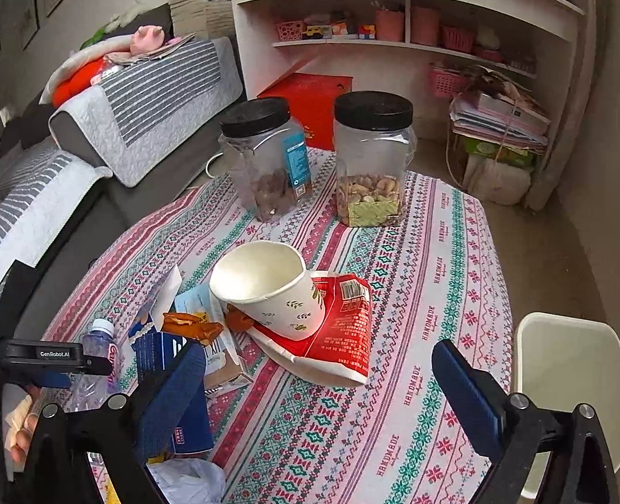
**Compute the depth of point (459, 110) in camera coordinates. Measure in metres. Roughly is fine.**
0.67 metres

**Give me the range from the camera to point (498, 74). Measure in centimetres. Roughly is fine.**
55 centimetres

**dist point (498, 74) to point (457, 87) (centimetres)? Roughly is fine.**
21 centimetres

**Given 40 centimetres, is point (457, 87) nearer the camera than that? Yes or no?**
No

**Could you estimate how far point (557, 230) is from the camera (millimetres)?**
669 millimetres

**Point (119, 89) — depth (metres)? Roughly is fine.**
0.52 metres

